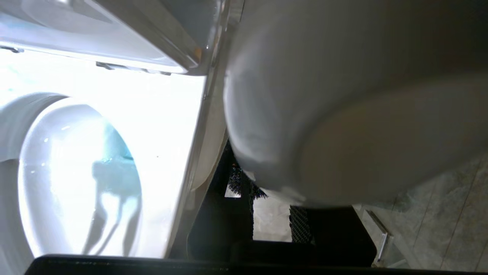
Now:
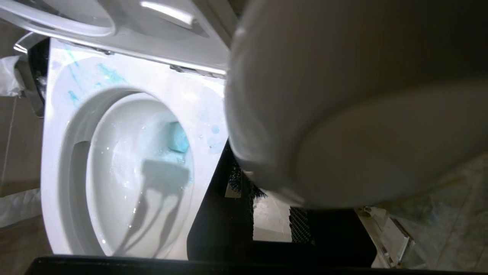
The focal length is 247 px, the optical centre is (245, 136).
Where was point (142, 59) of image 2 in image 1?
[62, 56]
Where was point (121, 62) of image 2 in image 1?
[34, 61]
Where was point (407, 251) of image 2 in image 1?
[386, 248]
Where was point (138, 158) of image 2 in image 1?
[85, 169]
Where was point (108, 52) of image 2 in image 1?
[15, 50]
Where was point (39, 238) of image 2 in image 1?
out of view
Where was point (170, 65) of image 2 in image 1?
[96, 62]
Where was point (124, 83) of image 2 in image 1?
[43, 87]
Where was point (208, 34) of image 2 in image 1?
[112, 18]
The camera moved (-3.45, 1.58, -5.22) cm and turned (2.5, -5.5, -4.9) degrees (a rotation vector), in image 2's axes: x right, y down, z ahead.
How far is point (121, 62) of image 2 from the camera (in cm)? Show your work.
Match in image 1: (34, 61)
Lens distortion: small
Corrected for the turn = (34, 61) rotated by (-2.5, 5.5, 4.9) degrees = (80, 62)
Shift in x = 80 − 121 = -41 px
Pixels from centre = 80 − 245 = -165 px
Depth = (focal length × move right − pixels from centre × move ahead) ÷ shift = (247 × (-3.45) − (-165) × (-5.22)) ÷ (-41) = (-852.15 − 861.3) ÷ (-41) = -1713.45 ÷ (-41) = 41.8 cm
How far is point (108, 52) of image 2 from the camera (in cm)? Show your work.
Match in image 1: (15, 50)
Lens distortion: small
Corrected for the turn = (15, 50) rotated by (-2.5, 5.5, 4.9) degrees = (65, 51)
Shift in x = 65 − 108 = -43 px
Pixels from centre = 65 − 245 = -180 px
Depth = (focal length × move right − pixels from centre × move ahead) ÷ shift = (247 × (-3.45) − (-180) × (-5.22)) ÷ (-43) = (-852.15 − 939.6) ÷ (-43) = -1791.75 ÷ (-43) = 41.7 cm
